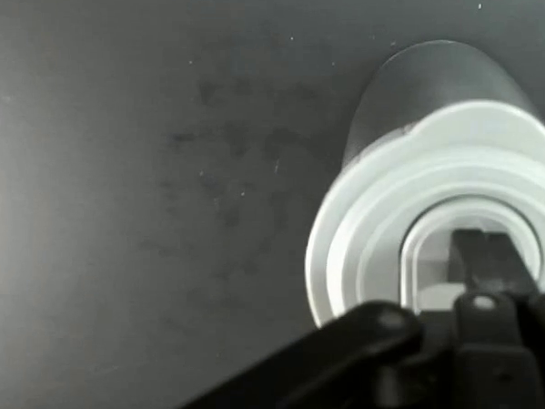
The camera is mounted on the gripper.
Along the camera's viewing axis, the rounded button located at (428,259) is 175 mm out.
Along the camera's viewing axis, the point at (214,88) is 428 mm out.
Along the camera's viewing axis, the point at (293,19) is 403 mm out.
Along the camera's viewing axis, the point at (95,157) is 461 mm out.
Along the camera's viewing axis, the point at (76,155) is 464 mm out.
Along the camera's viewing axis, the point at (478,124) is 169 mm out.
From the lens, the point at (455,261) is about 157 mm away.
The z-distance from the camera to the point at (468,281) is 141 mm.
